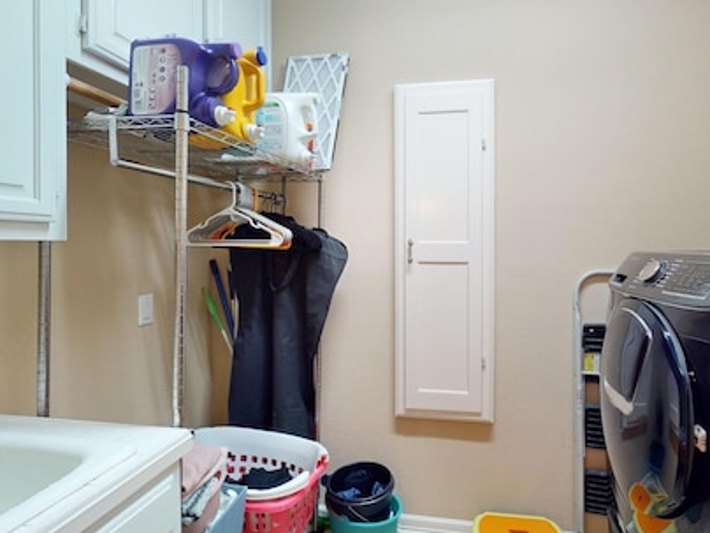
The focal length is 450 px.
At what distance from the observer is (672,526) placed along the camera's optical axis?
1.10 m

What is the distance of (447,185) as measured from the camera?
6.06 ft

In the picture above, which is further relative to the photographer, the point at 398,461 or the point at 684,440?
the point at 398,461

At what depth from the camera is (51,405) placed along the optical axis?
1.42 m

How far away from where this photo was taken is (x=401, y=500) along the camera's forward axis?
1.99 meters

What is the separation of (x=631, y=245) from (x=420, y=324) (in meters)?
0.92

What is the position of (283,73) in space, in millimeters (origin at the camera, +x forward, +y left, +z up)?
(2063, 314, 892)

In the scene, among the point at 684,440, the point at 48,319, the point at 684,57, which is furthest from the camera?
the point at 684,57

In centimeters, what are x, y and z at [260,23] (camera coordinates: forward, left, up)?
(197, 40, 107)

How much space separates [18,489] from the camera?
40.7 inches

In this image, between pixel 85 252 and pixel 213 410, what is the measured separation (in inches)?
41.4

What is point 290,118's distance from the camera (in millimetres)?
1588

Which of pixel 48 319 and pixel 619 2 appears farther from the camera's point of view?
pixel 619 2

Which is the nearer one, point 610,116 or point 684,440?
point 684,440

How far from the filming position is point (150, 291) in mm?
1780

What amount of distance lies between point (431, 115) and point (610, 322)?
1.07 metres

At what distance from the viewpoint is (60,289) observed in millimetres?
1422

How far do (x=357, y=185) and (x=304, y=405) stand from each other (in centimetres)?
95

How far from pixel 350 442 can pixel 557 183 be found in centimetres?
144

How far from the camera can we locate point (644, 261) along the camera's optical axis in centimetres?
137

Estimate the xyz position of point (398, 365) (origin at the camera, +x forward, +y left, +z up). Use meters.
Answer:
(1.93, -0.20, -0.42)

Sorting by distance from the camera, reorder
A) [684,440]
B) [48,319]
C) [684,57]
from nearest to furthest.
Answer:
[684,440] < [48,319] < [684,57]

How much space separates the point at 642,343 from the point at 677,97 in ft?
3.63
